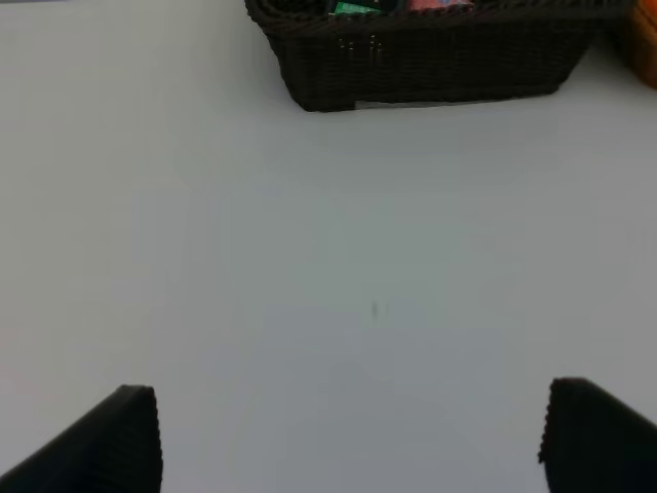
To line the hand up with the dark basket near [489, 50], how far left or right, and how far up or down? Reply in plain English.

Aiming the tool tip at the dark basket near [489, 50] without moving forward requires 12.1 cm right and 2.7 cm up.

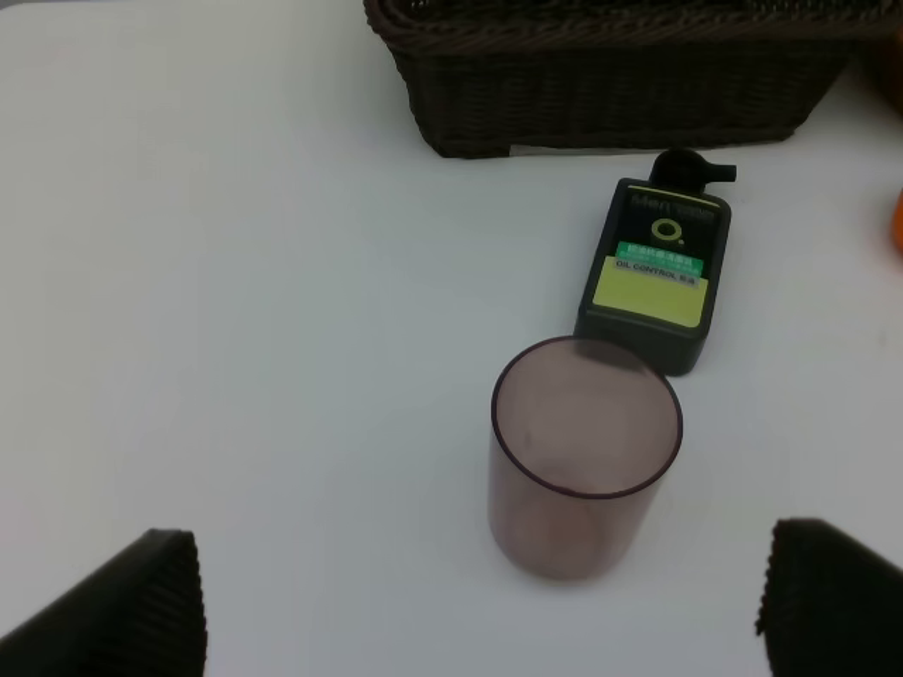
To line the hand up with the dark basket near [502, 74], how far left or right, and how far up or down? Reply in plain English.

Aiming the tool tip at the dark basket near [502, 74] without moving forward requires 2.3 cm right and 2.7 cm up.

